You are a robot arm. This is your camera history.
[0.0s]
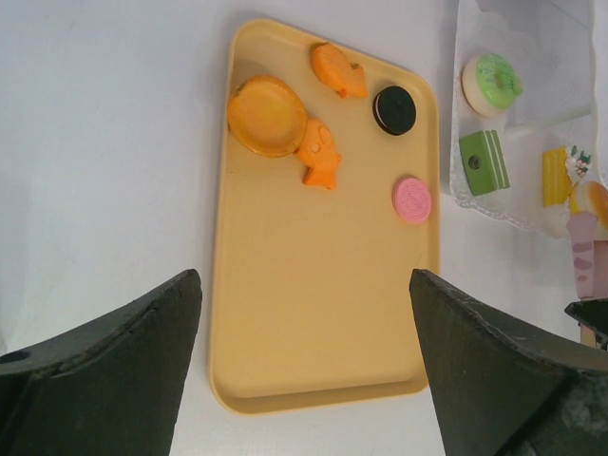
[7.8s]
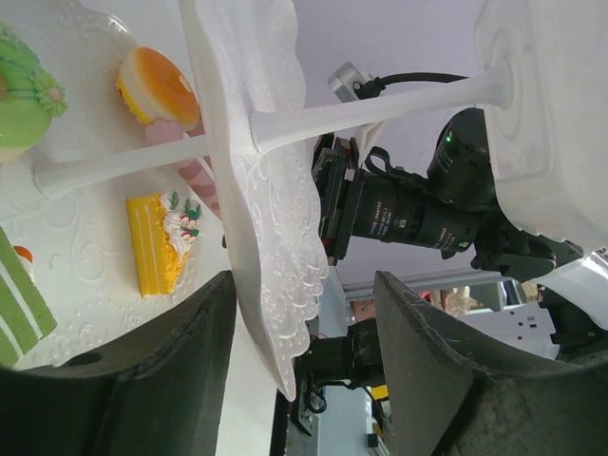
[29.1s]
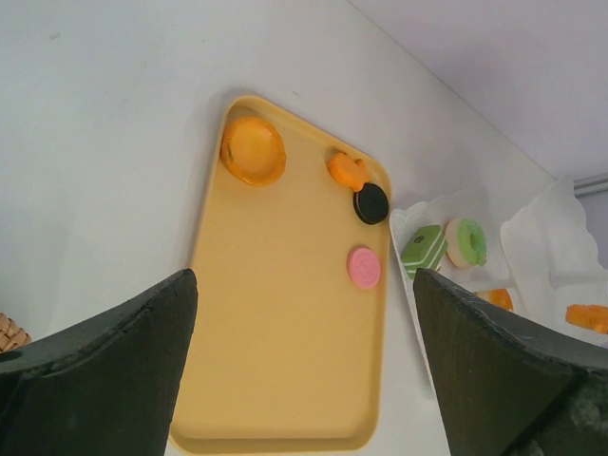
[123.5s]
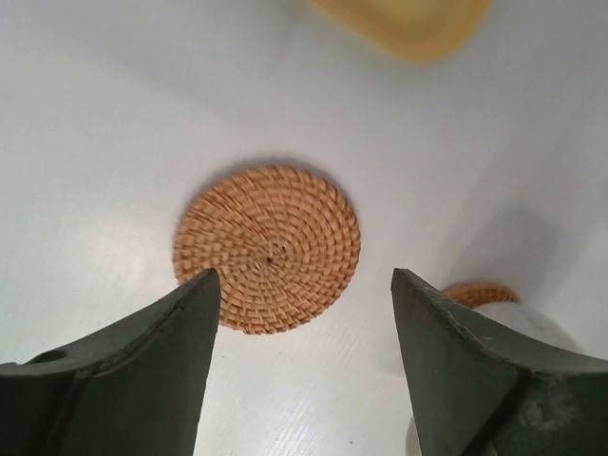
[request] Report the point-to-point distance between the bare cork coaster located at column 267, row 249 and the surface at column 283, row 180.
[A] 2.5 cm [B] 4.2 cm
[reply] B
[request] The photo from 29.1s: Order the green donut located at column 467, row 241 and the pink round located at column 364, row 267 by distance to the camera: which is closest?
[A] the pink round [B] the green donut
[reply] A
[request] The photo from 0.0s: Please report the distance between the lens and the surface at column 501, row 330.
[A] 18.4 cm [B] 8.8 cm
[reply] B
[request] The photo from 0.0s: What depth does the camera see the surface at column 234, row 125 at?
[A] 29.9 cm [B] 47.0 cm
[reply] A
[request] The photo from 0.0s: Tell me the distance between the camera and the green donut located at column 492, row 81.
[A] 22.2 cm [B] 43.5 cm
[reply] B
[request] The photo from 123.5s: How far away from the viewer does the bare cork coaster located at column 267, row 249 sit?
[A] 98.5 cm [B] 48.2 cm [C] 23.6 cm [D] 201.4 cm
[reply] C
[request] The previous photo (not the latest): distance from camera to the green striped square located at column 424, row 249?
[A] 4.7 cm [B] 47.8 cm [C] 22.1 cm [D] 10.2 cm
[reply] B
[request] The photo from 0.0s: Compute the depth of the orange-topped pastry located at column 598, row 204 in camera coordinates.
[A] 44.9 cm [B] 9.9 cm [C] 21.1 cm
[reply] A
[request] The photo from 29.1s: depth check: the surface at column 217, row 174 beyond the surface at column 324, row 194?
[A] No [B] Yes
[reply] A
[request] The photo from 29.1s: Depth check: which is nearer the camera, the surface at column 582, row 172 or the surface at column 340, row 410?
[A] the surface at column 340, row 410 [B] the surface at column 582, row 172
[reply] A
